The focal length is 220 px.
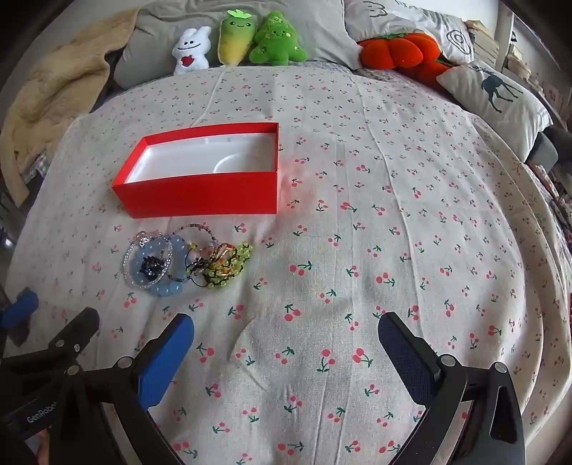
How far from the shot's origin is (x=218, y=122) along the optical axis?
0.294 metres

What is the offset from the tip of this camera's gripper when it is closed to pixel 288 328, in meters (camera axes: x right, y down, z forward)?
(0.000, 0.021, 0.030)

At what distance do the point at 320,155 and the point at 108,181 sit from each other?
0.322 metres

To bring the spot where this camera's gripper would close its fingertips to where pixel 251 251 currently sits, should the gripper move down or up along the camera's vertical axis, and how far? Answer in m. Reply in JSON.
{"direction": "up", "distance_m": 0.037}

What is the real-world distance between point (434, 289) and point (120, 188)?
33.4 cm

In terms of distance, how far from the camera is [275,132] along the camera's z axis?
227mm

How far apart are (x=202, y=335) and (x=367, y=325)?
0.436ft

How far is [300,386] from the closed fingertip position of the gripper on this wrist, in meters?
0.060

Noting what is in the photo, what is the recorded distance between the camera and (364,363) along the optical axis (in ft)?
0.474

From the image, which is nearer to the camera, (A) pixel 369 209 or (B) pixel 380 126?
(A) pixel 369 209

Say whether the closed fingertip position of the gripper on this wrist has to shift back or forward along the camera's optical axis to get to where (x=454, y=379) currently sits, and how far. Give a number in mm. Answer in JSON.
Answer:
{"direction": "back", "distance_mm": 79}

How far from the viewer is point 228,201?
0.206 metres

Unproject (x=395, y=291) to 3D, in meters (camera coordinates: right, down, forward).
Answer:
(0.097, 0.036, 0.179)

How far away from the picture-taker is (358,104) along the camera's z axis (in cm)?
33.8

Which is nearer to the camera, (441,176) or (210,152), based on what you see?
(210,152)

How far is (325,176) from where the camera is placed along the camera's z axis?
253mm

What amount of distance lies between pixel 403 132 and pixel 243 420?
0.467m

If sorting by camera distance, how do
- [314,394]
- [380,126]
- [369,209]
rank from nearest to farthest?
[314,394] < [369,209] < [380,126]

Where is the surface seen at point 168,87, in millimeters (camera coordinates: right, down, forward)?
(-271, -376, 344)

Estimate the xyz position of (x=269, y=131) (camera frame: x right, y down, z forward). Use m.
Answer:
(-0.020, -0.138, 0.227)

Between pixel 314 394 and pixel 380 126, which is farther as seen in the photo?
pixel 380 126

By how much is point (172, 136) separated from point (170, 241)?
0.135m

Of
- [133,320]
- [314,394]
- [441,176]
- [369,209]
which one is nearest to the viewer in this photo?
[314,394]

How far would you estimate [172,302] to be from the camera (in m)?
0.172

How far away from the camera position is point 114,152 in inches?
11.07

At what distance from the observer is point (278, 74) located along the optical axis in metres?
0.347

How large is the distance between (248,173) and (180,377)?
0.175 meters
